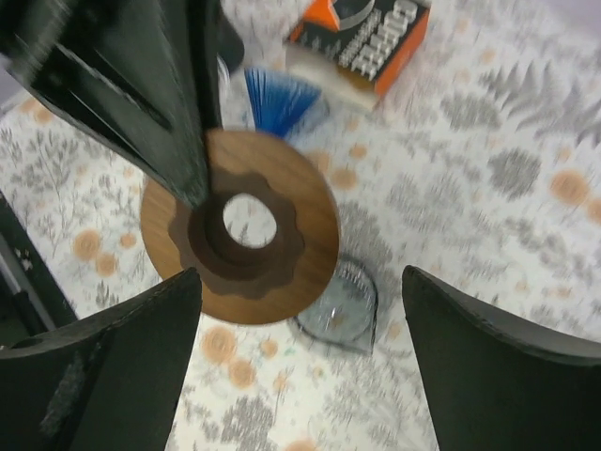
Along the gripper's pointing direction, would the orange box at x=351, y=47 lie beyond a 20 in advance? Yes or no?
no

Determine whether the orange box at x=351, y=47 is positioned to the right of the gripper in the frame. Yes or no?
yes

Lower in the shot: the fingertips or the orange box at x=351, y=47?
the fingertips

